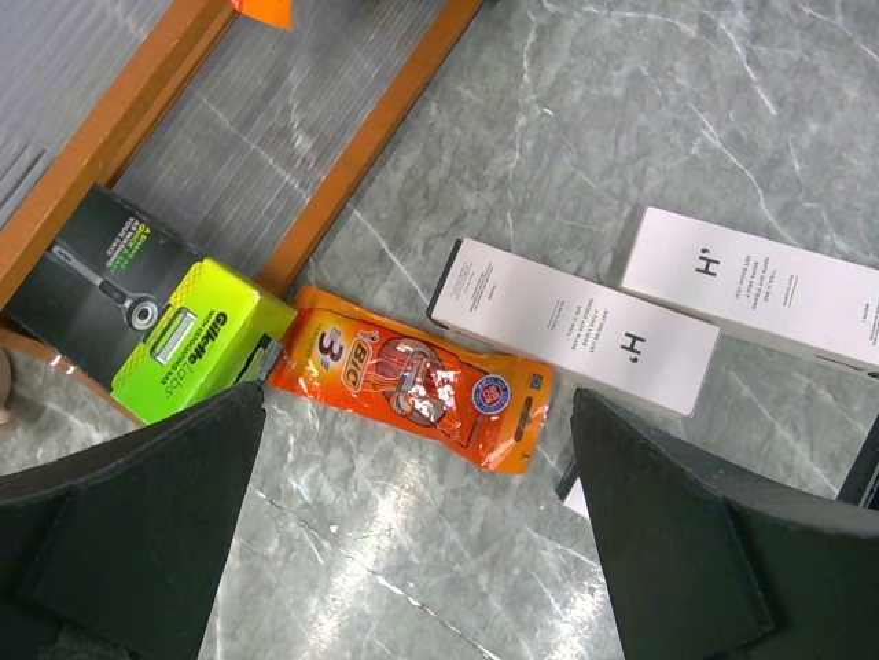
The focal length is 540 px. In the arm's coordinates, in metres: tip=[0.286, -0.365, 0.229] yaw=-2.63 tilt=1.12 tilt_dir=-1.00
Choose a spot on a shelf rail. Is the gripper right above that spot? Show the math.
Shelf rail: at (371, 138)
Where the gripper would land: (466, 433)
Error right in the image ≈ -0.066 m
Error up in the image ≈ 0.205 m
Image right, in the arm's axes = (cos(yaw), sin(yaw)) = (cos(-2.63), sin(-2.63)) = (-0.872, -0.490)
Image up, in the arm's axes = (-sin(yaw), cos(yaw)) = (0.490, -0.872)
Move = error right · image right + error up · image up = -0.066 · (-0.872, -0.490) + 0.205 · (0.490, -0.872) = (0.158, -0.146) m
New position = tip + move = (0.286, -0.365) + (0.158, -0.146) = (0.444, -0.511) m
Length of the move = √(0.158² + (-0.146)²) = 0.215 m
Lined up (within 0.02 m)? 0.215 ≥ 0.02, so no
